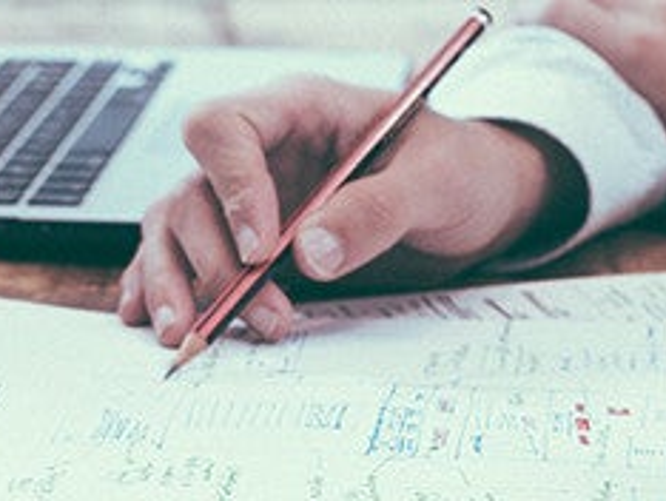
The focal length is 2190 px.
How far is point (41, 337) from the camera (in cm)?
78.0
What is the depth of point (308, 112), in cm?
81.4
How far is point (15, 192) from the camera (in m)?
0.87
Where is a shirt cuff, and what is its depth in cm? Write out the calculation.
Position in the image: (570, 120)
Endpoints: (482, 41), (650, 206)
Span in the image = √((650 - 482)² + (206 - 41)²) = 235 px
Physical span ≈ 9.5 cm
Distance from the camera = focal length · physical span / span in the image = 2190 · 9.5 / 235 = 88.5 cm
